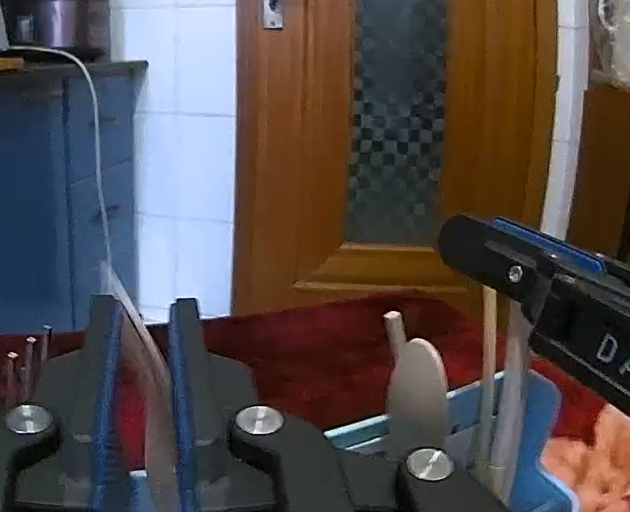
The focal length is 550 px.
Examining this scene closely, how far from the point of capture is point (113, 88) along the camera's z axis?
1276 millimetres

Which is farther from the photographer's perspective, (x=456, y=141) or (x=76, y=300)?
(x=456, y=141)

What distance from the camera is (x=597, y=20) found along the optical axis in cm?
110.6

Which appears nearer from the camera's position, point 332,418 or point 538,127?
point 332,418

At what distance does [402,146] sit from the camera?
1397mm

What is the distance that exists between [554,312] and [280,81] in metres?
1.267

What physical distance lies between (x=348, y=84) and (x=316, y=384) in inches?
42.09

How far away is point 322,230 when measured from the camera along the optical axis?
4.767ft

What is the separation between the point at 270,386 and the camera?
0.376m

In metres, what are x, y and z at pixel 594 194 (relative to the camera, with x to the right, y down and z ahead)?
(0.687, -0.115, 1.205)

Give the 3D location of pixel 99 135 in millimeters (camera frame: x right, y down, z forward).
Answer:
(-518, -289, 1232)

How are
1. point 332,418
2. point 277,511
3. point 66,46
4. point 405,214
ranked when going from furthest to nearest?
point 405,214 → point 66,46 → point 332,418 → point 277,511

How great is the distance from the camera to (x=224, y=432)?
3.29 inches

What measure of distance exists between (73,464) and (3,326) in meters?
1.018

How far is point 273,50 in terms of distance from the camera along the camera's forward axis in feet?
4.190

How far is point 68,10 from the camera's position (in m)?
1.129

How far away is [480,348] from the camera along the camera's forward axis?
17.54 inches

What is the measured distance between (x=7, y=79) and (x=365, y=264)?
1000 mm

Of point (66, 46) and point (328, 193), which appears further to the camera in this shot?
point (328, 193)

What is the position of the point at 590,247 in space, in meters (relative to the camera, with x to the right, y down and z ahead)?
(0.677, 0.006, 1.216)

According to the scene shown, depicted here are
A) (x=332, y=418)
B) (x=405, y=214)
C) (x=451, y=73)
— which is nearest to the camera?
(x=332, y=418)

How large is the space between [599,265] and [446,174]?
1.290m

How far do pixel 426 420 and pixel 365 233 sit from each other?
1.320m
